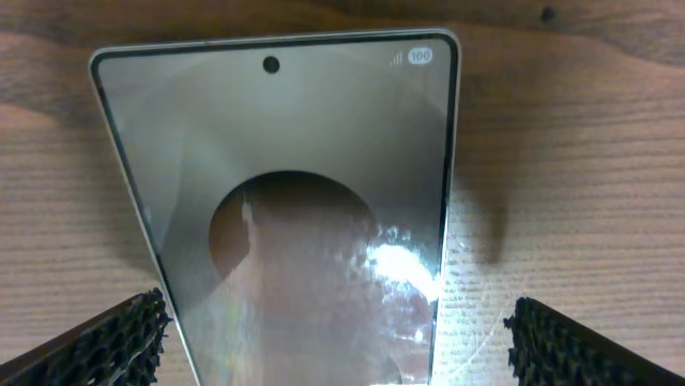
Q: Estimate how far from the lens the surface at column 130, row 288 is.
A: 10.6 cm
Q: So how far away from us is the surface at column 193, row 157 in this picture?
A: 8.2 cm
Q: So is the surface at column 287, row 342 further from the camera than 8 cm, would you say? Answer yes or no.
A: Yes
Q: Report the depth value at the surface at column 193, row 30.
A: 7.6 cm
